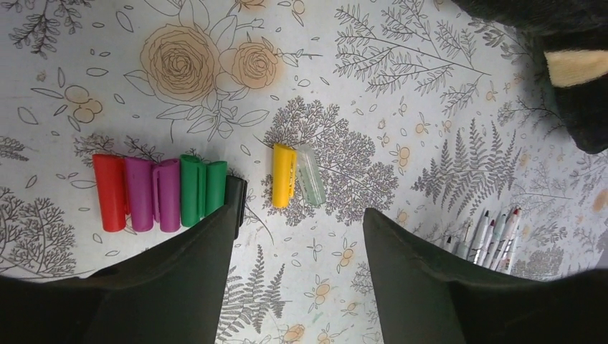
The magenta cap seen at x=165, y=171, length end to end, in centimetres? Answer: Probably 4.1 centimetres.
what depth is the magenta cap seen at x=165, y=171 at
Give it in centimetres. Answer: The depth is 16.4 centimetres.
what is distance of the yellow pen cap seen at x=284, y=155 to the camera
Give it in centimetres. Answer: The camera is 19.3 centimetres from the yellow pen cap seen at x=284, y=155.
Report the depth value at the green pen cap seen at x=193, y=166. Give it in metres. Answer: Roughly 0.170 metres from the viewpoint.
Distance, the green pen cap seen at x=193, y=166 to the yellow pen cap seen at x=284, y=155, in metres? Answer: roughly 0.055 metres
